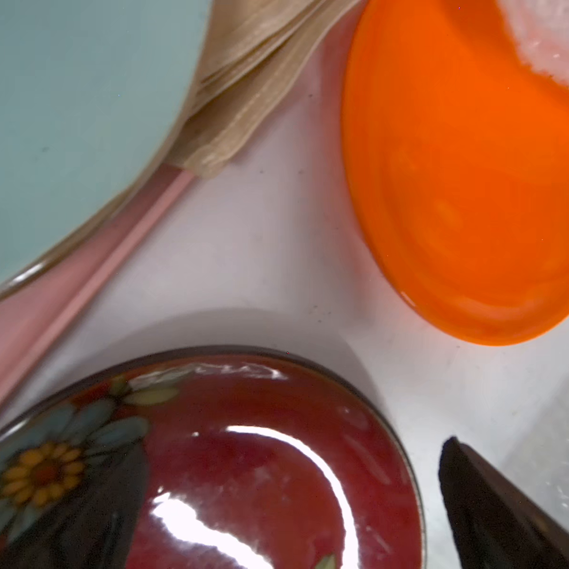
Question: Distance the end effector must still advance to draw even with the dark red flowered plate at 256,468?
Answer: 0.007 m

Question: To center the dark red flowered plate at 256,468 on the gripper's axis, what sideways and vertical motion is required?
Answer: 0.012 m to the left / 0.014 m down

